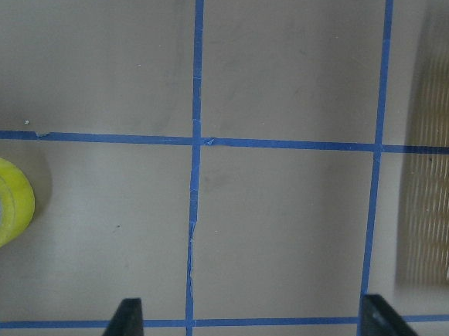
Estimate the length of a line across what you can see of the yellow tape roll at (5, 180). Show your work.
True size ≈ 9.7 cm
Opposite edges: (4, 159), (4, 244)
Size in the image = 244 − 159 = 85 px
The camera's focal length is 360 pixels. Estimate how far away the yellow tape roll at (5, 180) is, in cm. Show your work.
Depth = focal length × true size / size in the image = 360 × 9.7 / 85 = 41.1 cm
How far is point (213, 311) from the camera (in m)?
0.47
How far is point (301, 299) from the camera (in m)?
0.48
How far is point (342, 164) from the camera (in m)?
0.47
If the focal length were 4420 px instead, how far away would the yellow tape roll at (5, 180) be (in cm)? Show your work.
Depth = focal length × true size / size in the image = 4420 × 9.7 / 85 = 504.4 cm
